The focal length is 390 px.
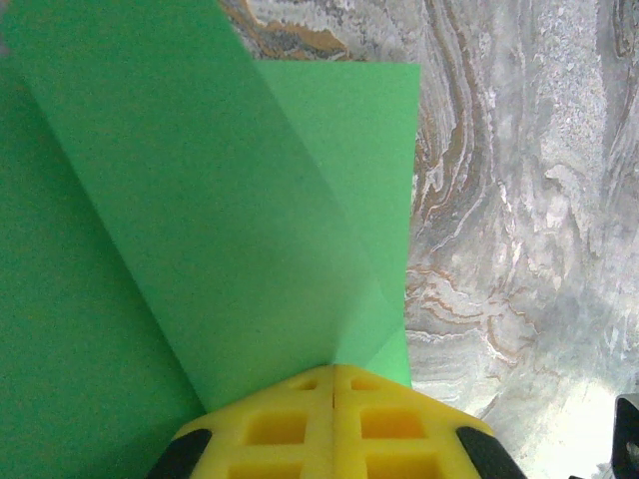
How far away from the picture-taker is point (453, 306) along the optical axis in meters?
0.127

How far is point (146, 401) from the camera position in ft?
0.208

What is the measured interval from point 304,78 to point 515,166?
0.094m

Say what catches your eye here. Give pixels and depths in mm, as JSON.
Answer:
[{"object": "paper", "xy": [231, 200], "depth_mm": 64}]

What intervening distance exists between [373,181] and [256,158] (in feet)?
0.100

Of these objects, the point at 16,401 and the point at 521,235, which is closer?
the point at 16,401

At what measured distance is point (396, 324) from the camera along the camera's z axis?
107 millimetres

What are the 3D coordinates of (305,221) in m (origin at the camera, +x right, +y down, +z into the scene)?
(-0.004, -0.004, 0.075)

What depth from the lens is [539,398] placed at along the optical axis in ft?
0.724

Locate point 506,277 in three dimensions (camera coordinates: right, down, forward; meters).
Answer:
(0.070, 0.015, 0.150)

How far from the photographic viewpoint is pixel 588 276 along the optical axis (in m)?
0.228

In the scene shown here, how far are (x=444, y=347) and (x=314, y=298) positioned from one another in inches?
2.74

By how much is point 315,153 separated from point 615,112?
0.632ft

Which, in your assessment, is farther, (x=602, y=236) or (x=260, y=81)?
(x=602, y=236)

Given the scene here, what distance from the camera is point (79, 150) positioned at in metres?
0.049

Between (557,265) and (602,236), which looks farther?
(602,236)

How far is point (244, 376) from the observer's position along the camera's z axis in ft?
0.242

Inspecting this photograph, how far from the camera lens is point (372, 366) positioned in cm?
10.2
